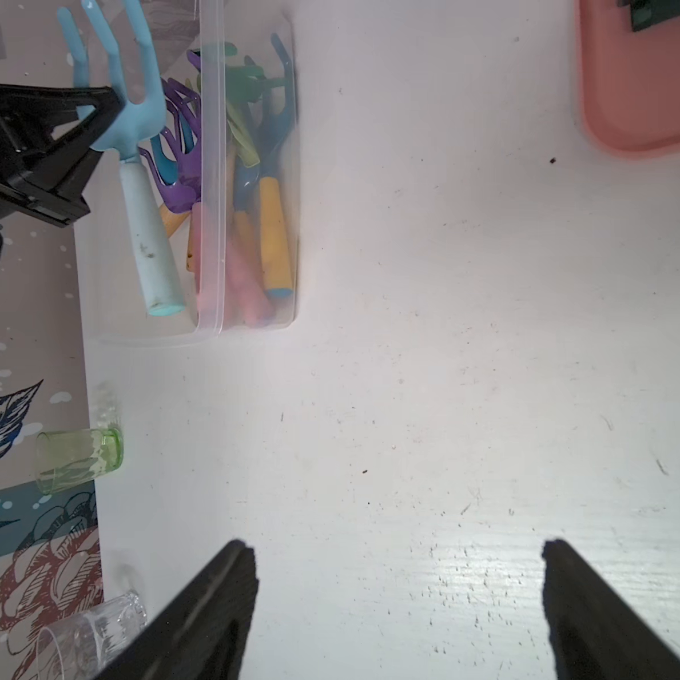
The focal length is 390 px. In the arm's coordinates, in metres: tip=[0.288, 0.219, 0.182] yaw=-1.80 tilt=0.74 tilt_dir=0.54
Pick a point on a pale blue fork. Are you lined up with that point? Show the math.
Pale blue fork: pixel (141, 120)
Where the gripper would land if lowered vertically: (542, 437)
Offset right in the picture ≈ -0.254 m
Offset up in the picture ≈ 0.210 m
Picture right, in the arm's axes = (cos(yaw), sin(yaw)) = (cos(-1.80), sin(-1.80)) = (-0.227, -0.974)
Picture up, in the arm's axes = (-sin(yaw), cos(yaw)) = (0.974, -0.227)
Move = offset right × picture right + offset up × picture up = -0.254 × (-0.227, -0.974) + 0.210 × (0.974, -0.227) = (0.262, 0.200) m
New position = tip + move = (0.288, 0.219) + (0.262, 0.200) = (0.550, 0.419) m
Length of the move = √(0.262² + 0.200²) = 0.330 m
Lined up (within 0.02 m)? 0.330 ≥ 0.02, so no
